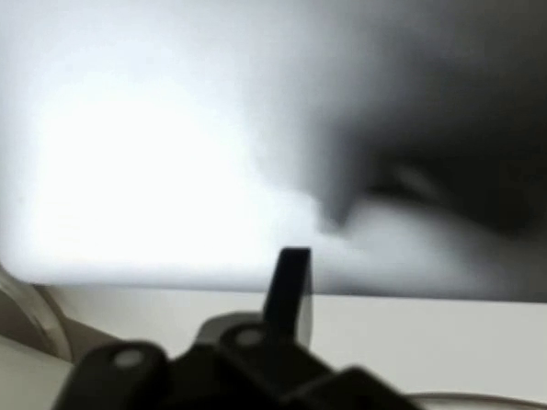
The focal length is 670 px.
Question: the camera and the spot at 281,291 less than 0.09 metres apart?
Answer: no

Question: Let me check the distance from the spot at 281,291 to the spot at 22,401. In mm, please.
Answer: 162 millimetres

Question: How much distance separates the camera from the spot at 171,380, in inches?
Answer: 4.5 inches

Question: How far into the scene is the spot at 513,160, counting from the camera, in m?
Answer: 0.174 metres

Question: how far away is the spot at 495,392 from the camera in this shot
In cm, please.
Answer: 27.1 centimetres

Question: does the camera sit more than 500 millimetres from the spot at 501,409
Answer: no

